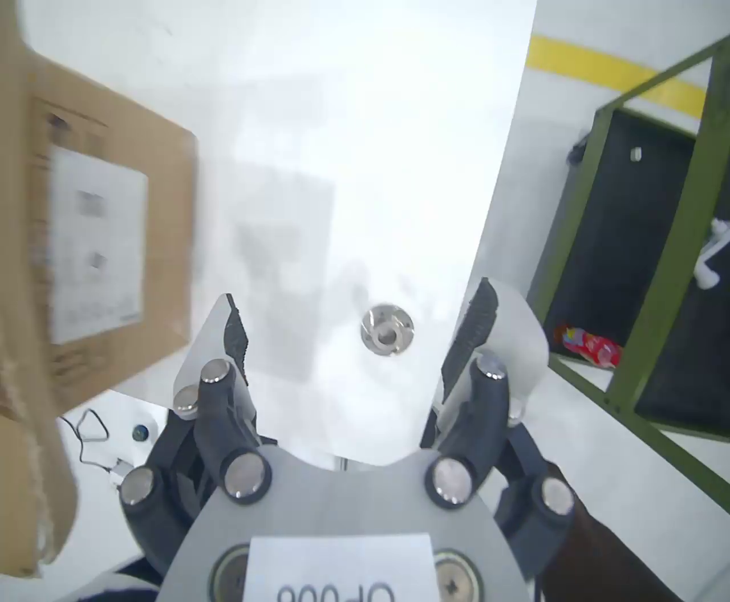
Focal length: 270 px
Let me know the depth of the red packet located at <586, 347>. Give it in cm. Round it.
about 64 cm
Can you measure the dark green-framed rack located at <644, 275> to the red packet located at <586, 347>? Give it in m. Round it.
about 0.30 m
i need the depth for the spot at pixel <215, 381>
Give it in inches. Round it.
about 3 in
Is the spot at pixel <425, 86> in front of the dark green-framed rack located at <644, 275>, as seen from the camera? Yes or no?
yes
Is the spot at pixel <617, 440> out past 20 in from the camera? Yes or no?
yes
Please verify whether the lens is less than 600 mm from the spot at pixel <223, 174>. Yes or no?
yes
